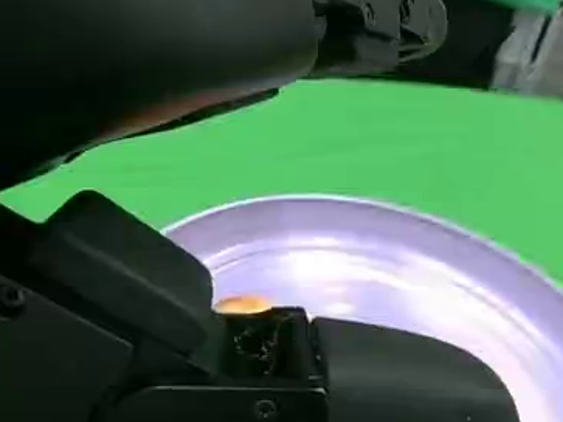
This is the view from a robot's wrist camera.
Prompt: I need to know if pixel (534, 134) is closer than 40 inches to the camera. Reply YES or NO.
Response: YES

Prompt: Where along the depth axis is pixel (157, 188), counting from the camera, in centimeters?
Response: 33.2 centimeters

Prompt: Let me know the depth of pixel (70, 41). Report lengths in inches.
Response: 2.4 inches

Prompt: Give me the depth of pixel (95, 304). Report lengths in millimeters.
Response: 87 millimeters

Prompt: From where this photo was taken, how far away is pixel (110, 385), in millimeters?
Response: 85 millimeters

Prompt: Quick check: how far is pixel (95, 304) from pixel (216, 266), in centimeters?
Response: 16.5 centimeters

